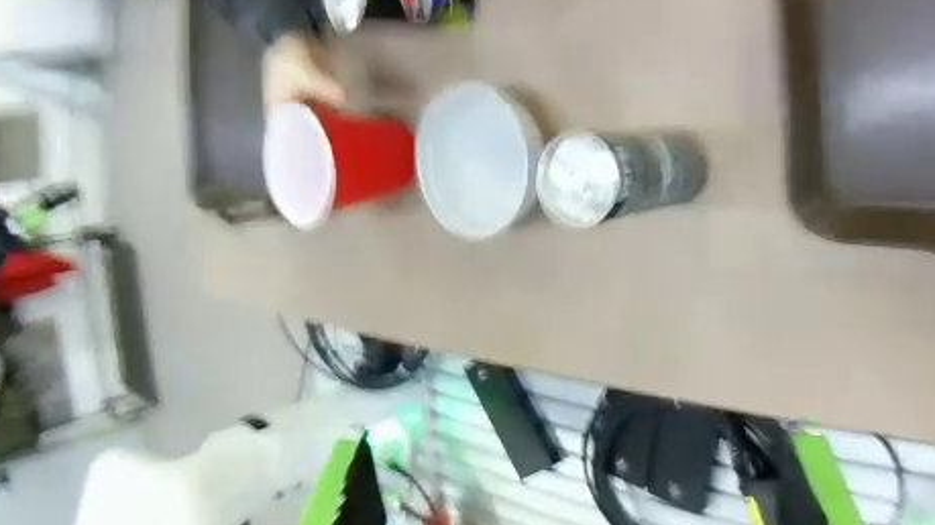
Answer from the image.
### Edge to edge, how wide is the can located at 597,178? Reply in plain English.
Approximately 4.3 cm.

